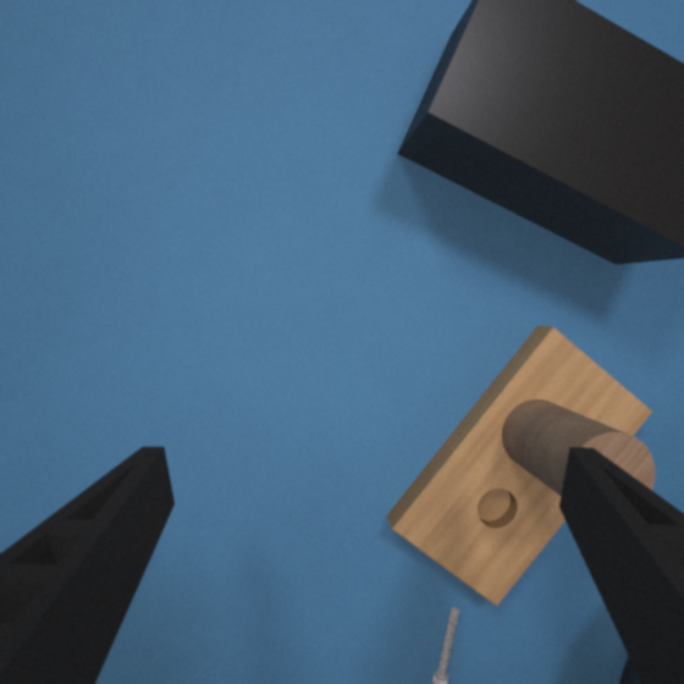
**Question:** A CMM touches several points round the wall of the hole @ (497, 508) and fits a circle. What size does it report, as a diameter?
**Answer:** 13mm.

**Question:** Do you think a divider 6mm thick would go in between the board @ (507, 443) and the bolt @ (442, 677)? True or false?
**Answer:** True.

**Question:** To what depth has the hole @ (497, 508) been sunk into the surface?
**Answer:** 5mm.

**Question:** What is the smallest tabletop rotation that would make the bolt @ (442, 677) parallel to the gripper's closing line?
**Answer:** 79°.

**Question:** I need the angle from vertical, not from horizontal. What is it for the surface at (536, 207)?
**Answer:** 0°.

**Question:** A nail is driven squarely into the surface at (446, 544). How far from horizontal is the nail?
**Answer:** 90°.

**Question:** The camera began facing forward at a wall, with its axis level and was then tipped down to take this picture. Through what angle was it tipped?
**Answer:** 82°.

